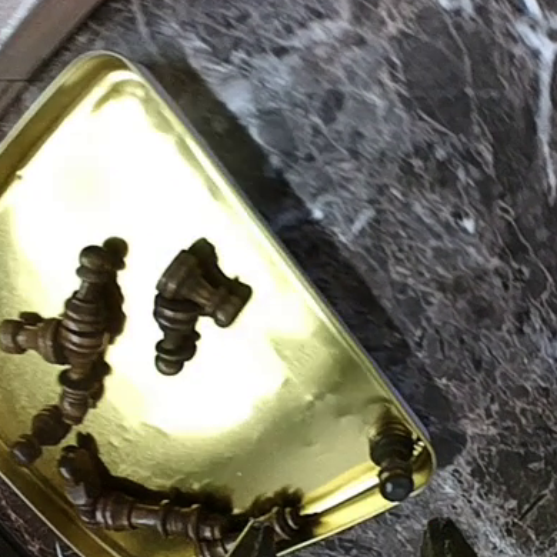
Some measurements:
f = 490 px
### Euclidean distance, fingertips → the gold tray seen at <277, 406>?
2.9 inches

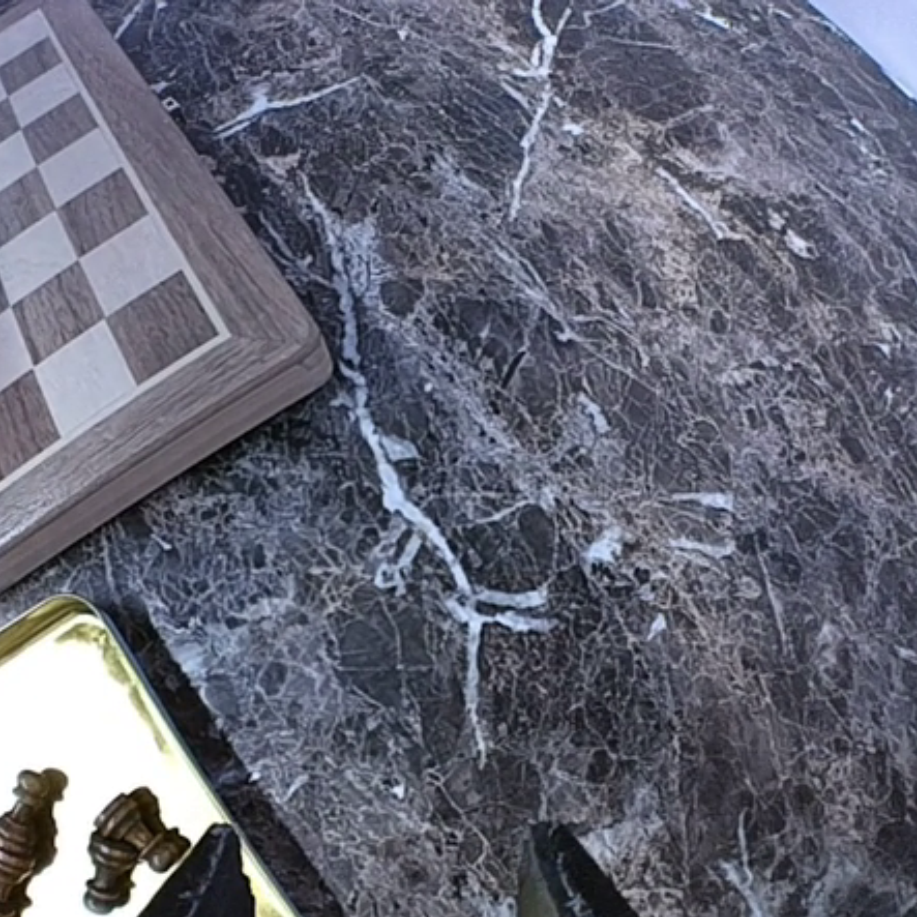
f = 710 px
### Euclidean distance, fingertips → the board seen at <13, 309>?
8.7 inches

